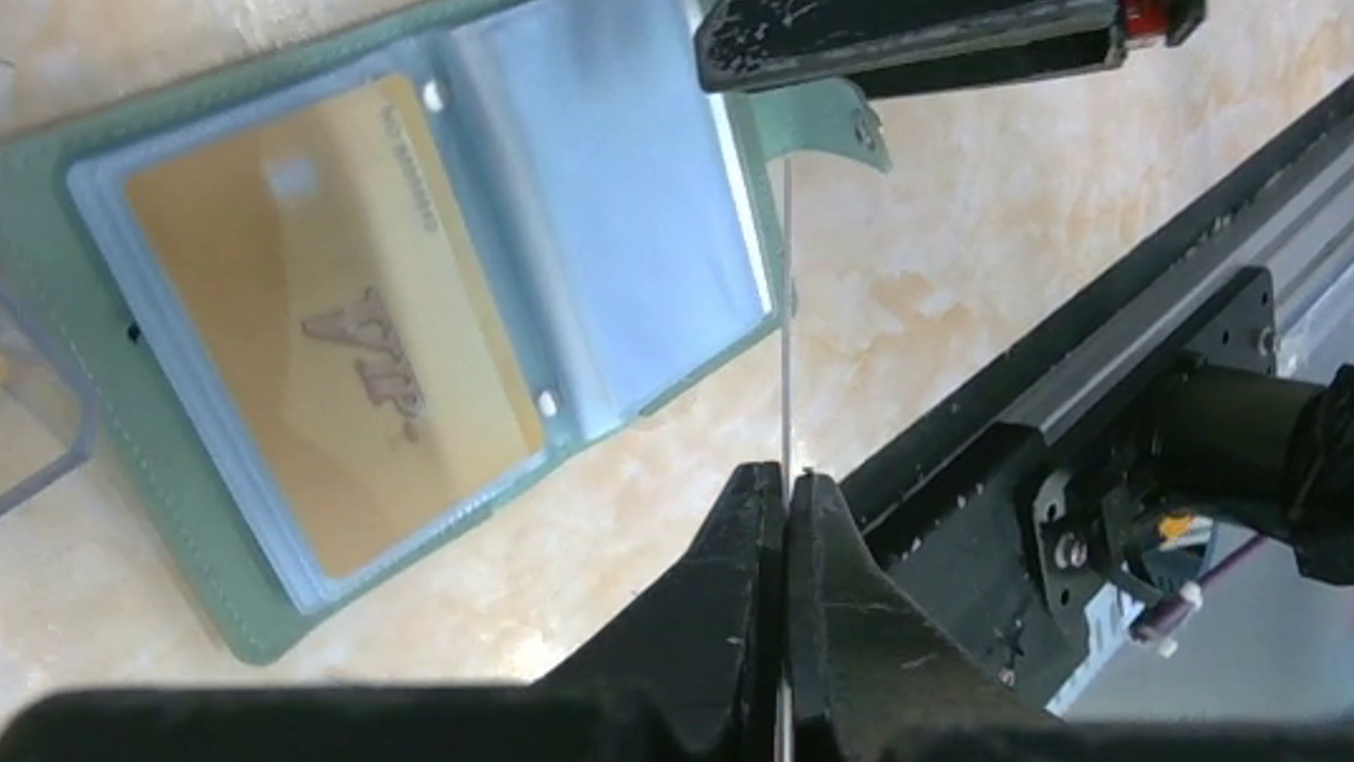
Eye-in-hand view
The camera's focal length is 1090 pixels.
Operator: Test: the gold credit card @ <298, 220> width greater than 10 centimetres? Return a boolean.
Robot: false
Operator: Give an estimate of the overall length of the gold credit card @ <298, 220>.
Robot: 8.8 centimetres
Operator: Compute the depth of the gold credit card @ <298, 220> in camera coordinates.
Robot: 20.5 centimetres
